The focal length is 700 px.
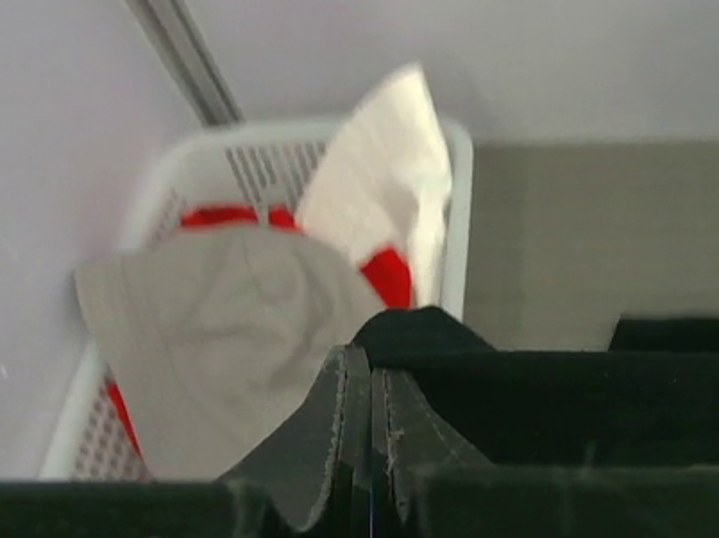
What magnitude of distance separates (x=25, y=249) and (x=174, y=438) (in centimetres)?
15.3

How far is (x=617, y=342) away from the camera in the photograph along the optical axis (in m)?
0.515

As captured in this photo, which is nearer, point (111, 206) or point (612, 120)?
point (111, 206)

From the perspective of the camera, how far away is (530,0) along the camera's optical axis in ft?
1.693

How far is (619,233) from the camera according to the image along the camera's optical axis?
1.864ft

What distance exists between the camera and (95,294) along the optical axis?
0.484 meters

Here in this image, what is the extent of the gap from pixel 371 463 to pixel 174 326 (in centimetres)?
39.8

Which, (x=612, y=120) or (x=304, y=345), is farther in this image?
(x=612, y=120)

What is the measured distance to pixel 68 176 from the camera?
48.7 centimetres

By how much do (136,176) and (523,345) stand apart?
331mm

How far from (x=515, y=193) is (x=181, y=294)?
304 millimetres

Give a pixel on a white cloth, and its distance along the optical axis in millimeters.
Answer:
(392,177), 524 millimeters

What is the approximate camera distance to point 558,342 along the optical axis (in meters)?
0.531

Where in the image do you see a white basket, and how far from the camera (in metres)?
(195, 167), 0.597 metres

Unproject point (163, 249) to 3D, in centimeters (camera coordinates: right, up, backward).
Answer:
(-13.3, 1.3, -48.2)

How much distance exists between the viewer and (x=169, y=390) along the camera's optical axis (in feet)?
1.501

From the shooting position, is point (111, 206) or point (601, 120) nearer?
point (111, 206)

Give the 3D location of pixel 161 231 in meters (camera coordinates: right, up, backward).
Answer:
(-0.158, 0.030, -0.570)

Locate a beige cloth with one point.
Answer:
(213, 331)

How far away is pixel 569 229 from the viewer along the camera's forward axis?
1.905 feet
